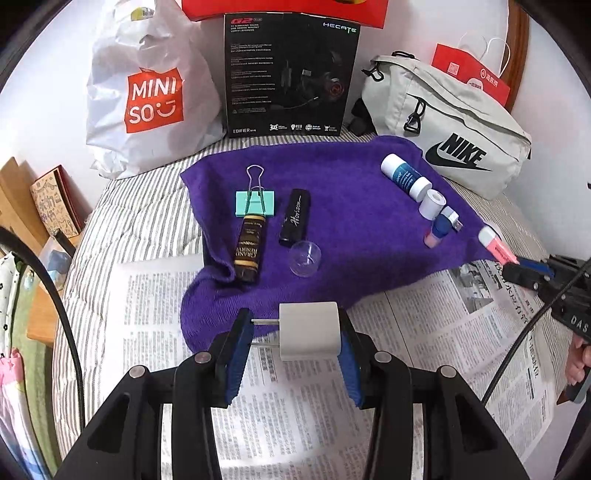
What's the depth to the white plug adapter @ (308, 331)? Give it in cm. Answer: Close to 9.9 cm.
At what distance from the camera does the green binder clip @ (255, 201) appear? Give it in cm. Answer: Its depth is about 23.5 cm.
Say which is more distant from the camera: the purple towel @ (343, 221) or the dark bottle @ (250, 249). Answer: I think the purple towel.
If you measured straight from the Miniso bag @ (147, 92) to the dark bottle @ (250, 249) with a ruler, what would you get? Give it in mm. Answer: Around 250 mm, point to point.
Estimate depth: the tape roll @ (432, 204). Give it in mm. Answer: Depth: 243 mm.
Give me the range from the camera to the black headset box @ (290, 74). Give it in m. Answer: Roughly 0.274 m.
